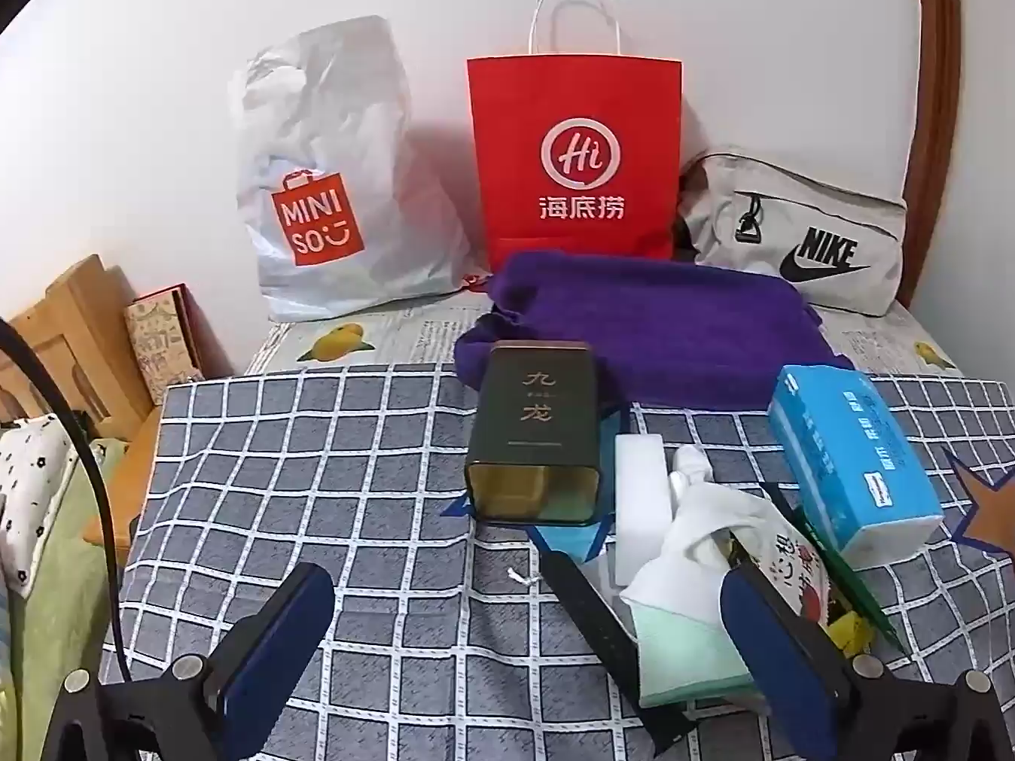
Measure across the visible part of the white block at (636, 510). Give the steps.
Physical size ≈ 3.1 cm
Edge pixels: (616, 510), (673, 511)
Apparent size = √((673 - 616)² + (511 - 510)²) = 57 px
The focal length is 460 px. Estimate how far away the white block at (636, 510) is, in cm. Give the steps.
Depth = focal length · physical size / apparent size = 460 · 3.1 / 57 = 25.0 cm
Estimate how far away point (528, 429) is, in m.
0.275
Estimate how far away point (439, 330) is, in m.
0.470
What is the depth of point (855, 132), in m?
0.471
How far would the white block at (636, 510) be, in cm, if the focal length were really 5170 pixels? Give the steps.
Depth = focal length · physical size / apparent size = 5170 · 3.1 / 57 = 281.2 cm
